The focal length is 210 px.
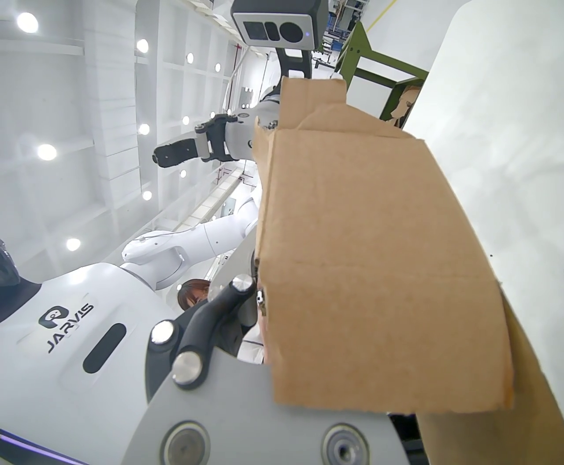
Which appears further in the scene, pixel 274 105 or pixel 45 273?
pixel 45 273

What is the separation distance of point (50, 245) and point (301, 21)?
199.40 inches

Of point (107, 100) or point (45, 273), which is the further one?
point (107, 100)

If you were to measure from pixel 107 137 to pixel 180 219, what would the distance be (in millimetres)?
2809

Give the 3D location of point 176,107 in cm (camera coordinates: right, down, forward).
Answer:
(-240.5, -295.9, 509.4)

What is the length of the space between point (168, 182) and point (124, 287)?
5989 millimetres

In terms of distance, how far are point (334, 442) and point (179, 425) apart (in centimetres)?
3.7

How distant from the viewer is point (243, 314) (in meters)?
0.08

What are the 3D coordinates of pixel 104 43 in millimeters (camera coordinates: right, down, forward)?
(-2961, -3227, 3346)

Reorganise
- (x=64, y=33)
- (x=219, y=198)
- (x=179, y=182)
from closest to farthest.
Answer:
(x=64, y=33) → (x=179, y=182) → (x=219, y=198)

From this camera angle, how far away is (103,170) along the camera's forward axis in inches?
160.18

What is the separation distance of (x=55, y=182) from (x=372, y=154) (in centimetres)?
508.4

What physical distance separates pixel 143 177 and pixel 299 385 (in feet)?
19.45

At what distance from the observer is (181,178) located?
238.62 inches

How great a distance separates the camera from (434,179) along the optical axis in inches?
3.21

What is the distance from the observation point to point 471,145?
294 millimetres

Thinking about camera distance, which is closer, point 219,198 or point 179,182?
point 179,182

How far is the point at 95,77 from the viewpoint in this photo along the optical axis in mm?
3431

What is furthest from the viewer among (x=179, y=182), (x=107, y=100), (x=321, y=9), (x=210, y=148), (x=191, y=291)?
(x=179, y=182)

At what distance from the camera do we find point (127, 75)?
393.2 centimetres

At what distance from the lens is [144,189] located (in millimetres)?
5036

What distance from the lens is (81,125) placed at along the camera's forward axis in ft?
11.73

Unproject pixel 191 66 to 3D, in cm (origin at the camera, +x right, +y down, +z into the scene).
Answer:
(-206.1, -407.6, 512.4)
